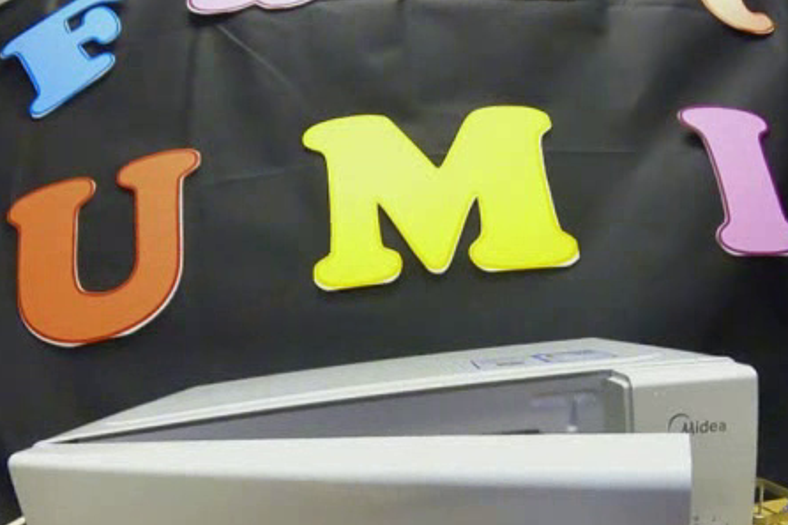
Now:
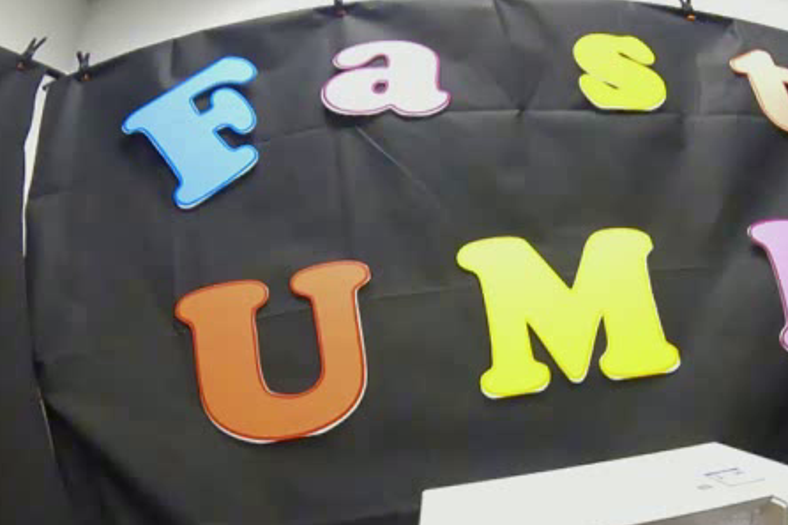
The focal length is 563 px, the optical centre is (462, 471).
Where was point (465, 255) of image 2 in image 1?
[312, 134]
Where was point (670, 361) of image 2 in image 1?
[565, 253]
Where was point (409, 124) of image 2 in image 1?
[273, 16]
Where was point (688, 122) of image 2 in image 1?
[611, 12]
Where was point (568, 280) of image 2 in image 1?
[436, 158]
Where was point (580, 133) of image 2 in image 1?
[472, 16]
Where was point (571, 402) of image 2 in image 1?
[432, 297]
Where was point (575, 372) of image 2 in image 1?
[435, 260]
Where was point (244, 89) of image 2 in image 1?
[117, 5]
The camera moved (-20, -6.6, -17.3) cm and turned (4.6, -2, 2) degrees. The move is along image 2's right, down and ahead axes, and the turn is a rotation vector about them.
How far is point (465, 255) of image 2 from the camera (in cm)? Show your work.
Same point in image 1: (312, 134)
Lens distortion: too large to triangulate
Depth ~ 82.7 cm
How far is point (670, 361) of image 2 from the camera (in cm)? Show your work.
Same point in image 1: (565, 253)
Lens distortion: too large to triangulate
Depth ~ 89.2 cm
